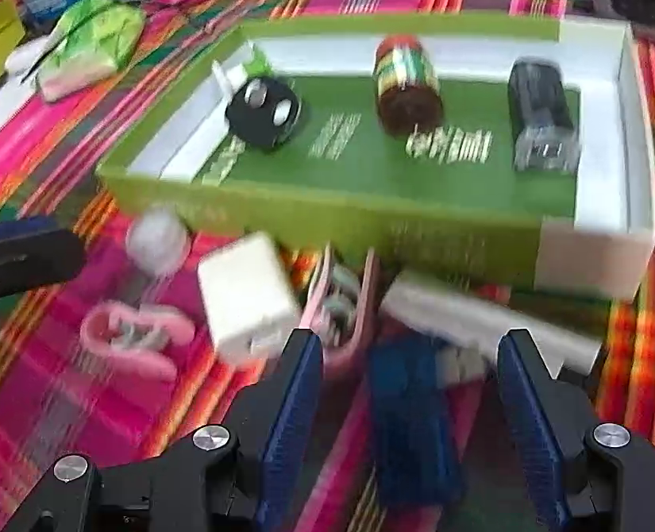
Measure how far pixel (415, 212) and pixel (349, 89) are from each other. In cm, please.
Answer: It comes to 13.8 cm.
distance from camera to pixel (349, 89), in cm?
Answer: 26.2 cm or so.
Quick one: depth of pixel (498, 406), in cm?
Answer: The depth is 14.1 cm.
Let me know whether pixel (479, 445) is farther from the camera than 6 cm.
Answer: Yes
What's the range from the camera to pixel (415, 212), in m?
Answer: Depth: 0.152 m.
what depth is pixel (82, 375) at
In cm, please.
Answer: Around 19.1 cm.
